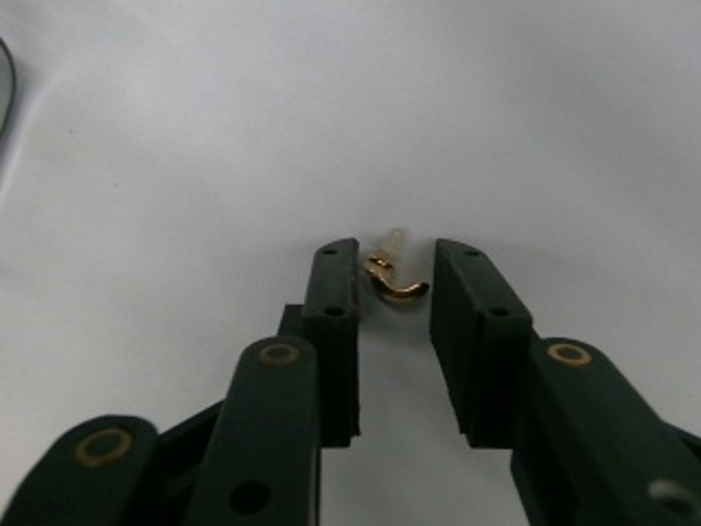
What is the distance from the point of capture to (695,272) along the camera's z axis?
0.341 feet

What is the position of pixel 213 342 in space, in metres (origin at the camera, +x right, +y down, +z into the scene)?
(-0.033, 0.019, 0.116)

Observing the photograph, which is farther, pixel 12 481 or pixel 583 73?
pixel 12 481

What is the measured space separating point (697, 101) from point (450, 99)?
0.050 m

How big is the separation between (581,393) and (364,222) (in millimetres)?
60

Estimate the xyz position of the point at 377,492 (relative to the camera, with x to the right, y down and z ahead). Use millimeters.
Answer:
(7, 59, 123)

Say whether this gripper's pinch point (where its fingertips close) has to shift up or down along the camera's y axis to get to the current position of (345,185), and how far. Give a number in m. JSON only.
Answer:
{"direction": "up", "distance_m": 0.024}

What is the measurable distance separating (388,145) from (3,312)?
0.338ft

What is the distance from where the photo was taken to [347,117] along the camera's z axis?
102 mm

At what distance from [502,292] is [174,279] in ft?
0.250

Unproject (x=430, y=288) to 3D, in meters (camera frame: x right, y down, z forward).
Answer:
(0.018, 0.006, 0.104)

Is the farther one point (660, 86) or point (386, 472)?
point (386, 472)

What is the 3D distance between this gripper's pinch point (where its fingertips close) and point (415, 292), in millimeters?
15

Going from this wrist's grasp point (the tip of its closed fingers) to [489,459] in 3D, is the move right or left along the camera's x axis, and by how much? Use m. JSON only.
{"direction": "right", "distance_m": 0.025}

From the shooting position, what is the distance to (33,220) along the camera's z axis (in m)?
0.113

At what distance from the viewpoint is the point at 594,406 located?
0.058 meters

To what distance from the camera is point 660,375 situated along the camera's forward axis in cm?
11.0

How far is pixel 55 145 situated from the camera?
0.108m

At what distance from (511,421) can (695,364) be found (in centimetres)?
6.5

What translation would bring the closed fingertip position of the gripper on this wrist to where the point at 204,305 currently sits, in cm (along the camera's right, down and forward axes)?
(-4.5, 0.4, 0.2)

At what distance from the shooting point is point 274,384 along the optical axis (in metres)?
0.062

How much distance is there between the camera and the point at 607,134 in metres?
0.099

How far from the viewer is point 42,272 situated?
0.379 ft
